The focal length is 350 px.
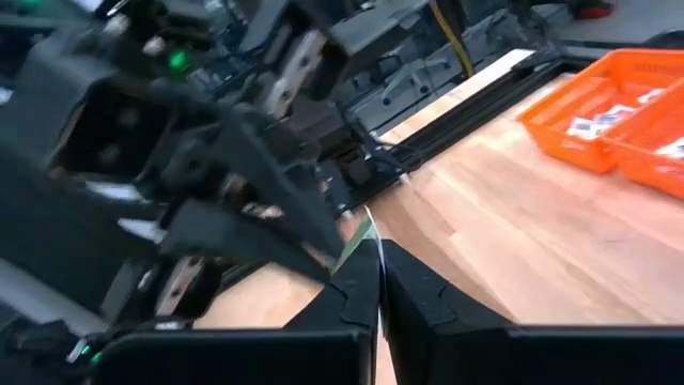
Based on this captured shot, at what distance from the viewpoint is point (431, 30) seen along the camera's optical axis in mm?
3085

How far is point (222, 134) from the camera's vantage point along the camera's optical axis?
0.508ft

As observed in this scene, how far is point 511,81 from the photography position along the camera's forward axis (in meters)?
0.587

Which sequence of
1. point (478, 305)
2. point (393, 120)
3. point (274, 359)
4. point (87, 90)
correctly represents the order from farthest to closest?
point (393, 120) → point (87, 90) → point (478, 305) → point (274, 359)

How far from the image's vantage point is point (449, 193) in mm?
478

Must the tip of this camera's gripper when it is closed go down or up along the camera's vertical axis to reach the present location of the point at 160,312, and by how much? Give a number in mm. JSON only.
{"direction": "down", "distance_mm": 46}

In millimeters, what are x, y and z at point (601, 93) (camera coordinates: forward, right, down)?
(432, 320, -124)

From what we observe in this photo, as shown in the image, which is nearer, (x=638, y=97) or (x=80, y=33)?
(x=80, y=33)

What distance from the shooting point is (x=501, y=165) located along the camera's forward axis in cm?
46.3

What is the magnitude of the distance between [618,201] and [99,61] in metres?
0.416

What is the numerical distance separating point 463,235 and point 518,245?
0.211 feet

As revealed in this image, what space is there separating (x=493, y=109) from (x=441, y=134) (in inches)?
3.51

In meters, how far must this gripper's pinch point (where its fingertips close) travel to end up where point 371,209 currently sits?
0.438

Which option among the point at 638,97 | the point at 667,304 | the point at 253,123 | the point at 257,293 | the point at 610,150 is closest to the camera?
the point at 253,123

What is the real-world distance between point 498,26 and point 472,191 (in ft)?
6.913

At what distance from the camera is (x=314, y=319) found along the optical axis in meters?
0.060

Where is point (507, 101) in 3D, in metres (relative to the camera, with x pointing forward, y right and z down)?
(0.558, 0.258, -0.147)

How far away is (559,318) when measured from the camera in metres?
0.282

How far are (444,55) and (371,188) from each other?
3014 millimetres

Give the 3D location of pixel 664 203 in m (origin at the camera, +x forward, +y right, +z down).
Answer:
(0.308, 0.285, 0.011)

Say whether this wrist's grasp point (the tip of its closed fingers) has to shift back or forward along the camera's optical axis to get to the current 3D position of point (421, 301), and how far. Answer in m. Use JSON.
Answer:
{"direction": "back", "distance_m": 0.043}

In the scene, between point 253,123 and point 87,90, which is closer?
point 87,90

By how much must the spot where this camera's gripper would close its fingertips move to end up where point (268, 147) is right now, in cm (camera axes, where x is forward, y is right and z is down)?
(5.3, -4.8, -4.0)

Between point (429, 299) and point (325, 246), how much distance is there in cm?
7.8

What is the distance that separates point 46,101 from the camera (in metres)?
0.128

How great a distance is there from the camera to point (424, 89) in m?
3.024
